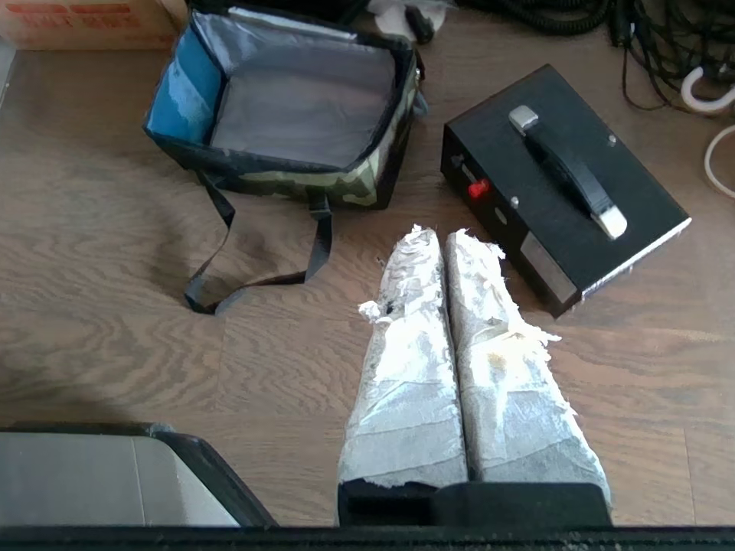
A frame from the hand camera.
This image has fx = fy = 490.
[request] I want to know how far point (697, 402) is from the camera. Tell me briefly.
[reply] Point (697, 402) is at a depth of 62.5 centimeters.
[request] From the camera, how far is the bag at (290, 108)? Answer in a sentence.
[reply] Looking through the camera, the bag at (290, 108) is about 80.0 centimeters away.
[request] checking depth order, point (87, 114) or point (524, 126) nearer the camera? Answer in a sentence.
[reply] When point (87, 114) and point (524, 126) are compared by distance to the camera, the closer is point (524, 126).
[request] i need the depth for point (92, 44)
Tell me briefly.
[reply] In camera coordinates, point (92, 44) has a depth of 87.4 centimeters.
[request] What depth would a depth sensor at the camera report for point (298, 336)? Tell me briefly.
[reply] The image puts point (298, 336) at a depth of 69.9 centimeters.
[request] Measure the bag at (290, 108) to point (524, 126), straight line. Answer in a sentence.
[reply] The distance of the bag at (290, 108) from point (524, 126) is about 38.5 centimeters.
